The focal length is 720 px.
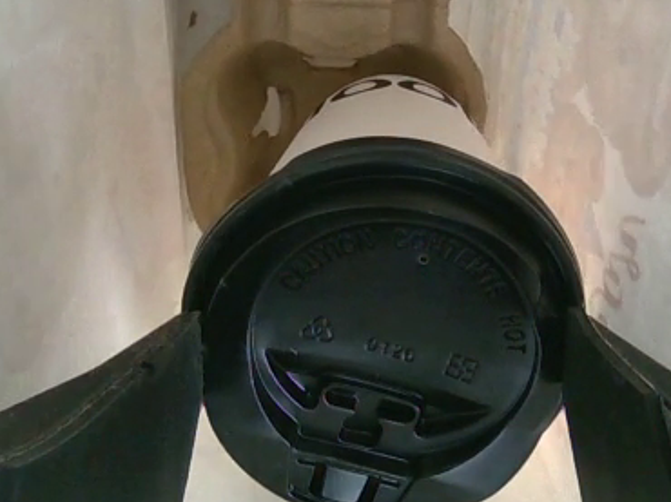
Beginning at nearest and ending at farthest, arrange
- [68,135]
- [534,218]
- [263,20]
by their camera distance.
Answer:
1. [534,218]
2. [68,135]
3. [263,20]

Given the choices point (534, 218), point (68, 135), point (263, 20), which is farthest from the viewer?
point (263, 20)

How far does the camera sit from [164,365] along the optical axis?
119 mm

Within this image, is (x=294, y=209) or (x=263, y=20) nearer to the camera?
(x=294, y=209)

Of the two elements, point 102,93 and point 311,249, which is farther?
point 102,93

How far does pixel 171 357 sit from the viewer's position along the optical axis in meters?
0.123

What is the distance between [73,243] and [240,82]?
3.65 inches

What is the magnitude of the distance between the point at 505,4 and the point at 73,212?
0.456ft

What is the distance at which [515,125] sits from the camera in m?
0.215

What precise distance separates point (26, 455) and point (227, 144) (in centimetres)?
17.1

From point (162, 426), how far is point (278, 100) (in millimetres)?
144

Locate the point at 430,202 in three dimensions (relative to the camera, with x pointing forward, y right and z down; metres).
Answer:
(0.127, 0.017, -0.009)

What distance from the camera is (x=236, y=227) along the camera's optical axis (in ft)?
0.438

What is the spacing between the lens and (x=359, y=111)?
0.549 feet

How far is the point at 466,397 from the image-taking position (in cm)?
13.8

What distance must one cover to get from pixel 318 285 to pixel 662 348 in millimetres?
69

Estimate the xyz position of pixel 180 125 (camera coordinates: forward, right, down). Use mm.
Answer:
(236, -50, -41)

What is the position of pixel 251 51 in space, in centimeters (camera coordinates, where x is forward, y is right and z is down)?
(22.7, -2.6, -6.3)

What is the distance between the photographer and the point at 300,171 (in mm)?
131

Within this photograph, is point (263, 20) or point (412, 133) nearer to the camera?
point (412, 133)

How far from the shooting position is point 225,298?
136 millimetres

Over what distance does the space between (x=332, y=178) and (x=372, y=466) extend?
58 millimetres

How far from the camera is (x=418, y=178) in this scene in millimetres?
130
